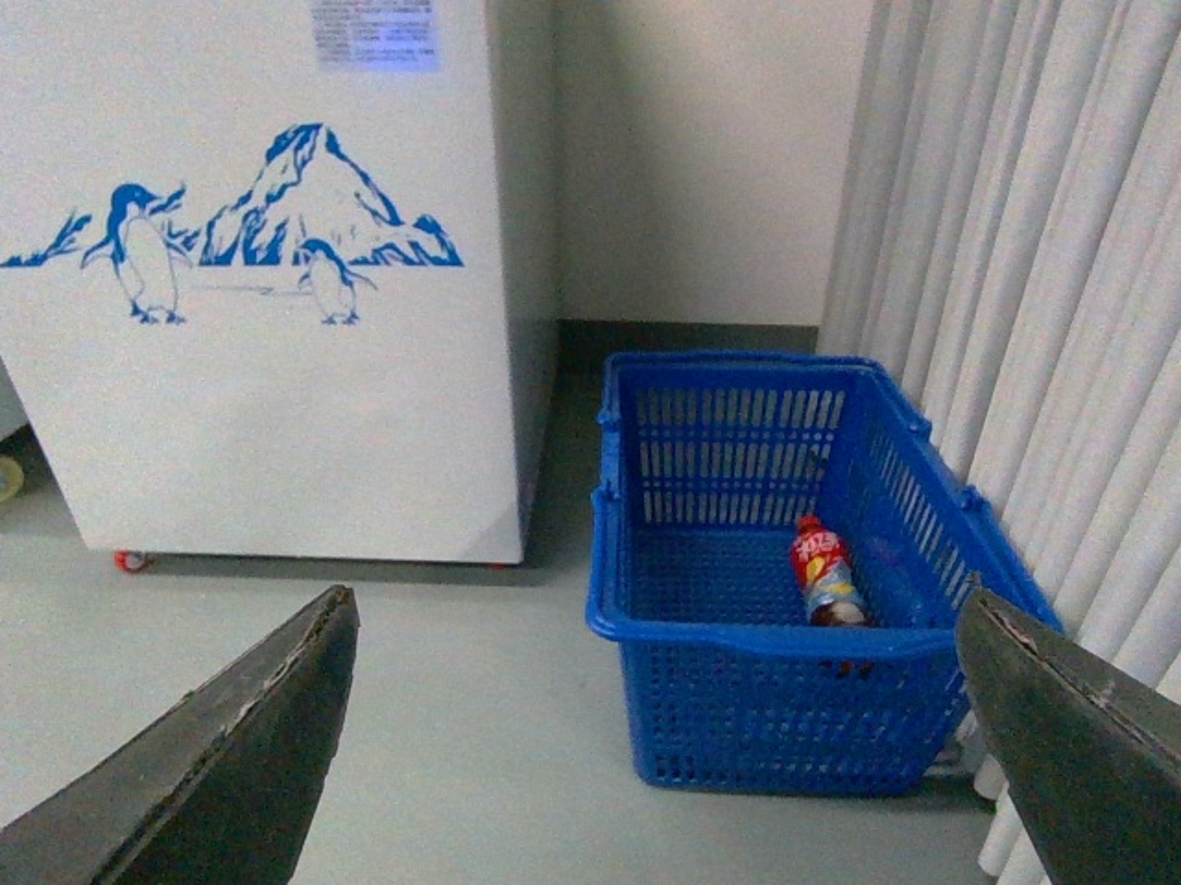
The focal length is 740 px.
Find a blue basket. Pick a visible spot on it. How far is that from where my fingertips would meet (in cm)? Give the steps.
Where the fingertips would meet: at (648, 616), depth ≈ 10.0 cm
Blue basket: at (739, 729), depth ≈ 64.7 cm
Ahead = object depth − fingertip depth = 64.7 − 10.0 = 54.7 cm
Right of the fingertips ≈ 12.3 cm
Down from the fingertips ≈ 22.3 cm
Total distance = √(ahead² + right² + down²) = √(54.7² + 12.3² + 22.3²) = 60.3 cm
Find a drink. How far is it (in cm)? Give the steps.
Position in the image: (825, 578)
Edges: (799, 583), (850, 566)
Apparent span = √((850 − 799)² + (583 − 566)²) = 54 px
Actual span ≈ 6.1 cm
Distance = focal length × actual span ÷ apparent span = 740 × 6.1 ÷ 54 = 83.6 cm
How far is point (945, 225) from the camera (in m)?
0.714
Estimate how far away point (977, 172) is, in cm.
65.6
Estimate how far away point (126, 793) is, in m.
0.064
